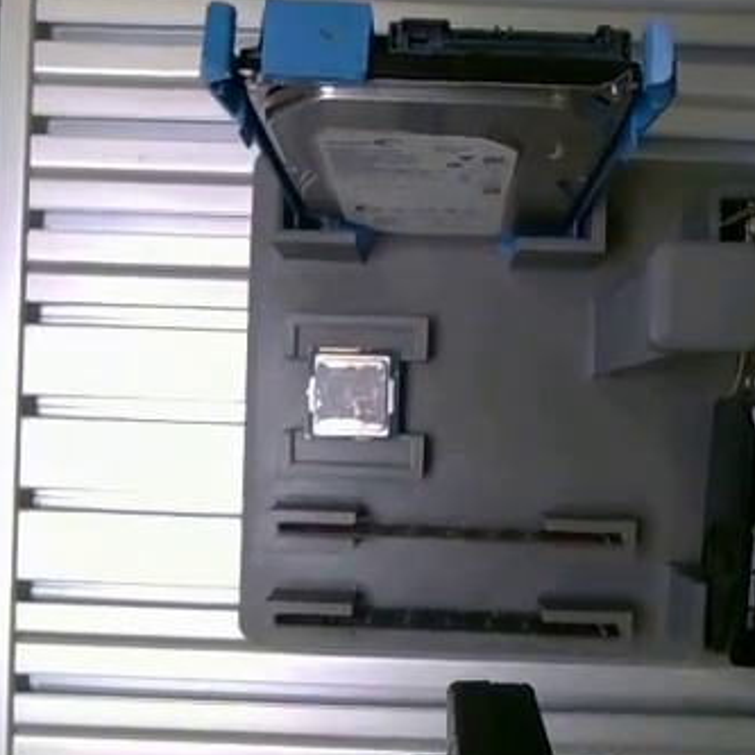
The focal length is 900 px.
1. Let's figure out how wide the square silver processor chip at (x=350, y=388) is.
The square silver processor chip at (x=350, y=388): about 1.3 in.
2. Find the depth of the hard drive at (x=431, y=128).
About 9.6 in.
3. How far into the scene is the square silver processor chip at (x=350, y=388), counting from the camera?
The depth is 14.1 in.
